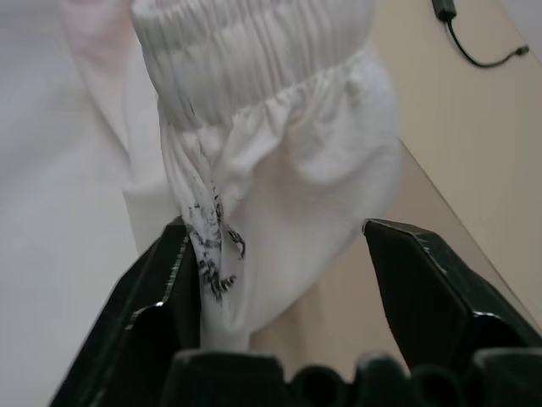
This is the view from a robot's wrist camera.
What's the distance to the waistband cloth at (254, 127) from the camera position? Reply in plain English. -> From the viewpoint of this photo, the waistband cloth at (254, 127) is 7.7 cm away.
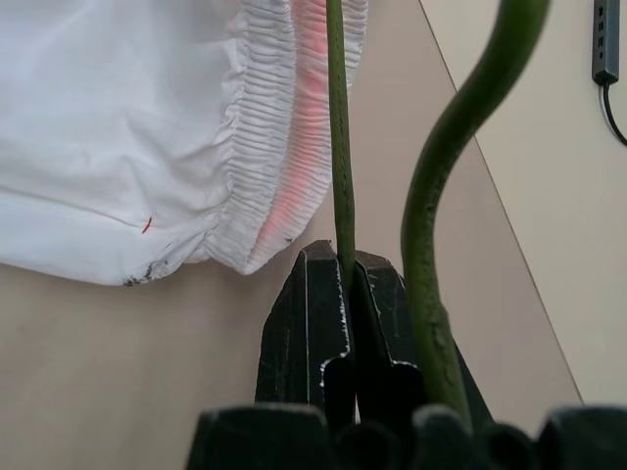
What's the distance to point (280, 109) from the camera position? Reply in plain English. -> From the viewpoint of this photo, point (280, 109) is 12.8 cm away.
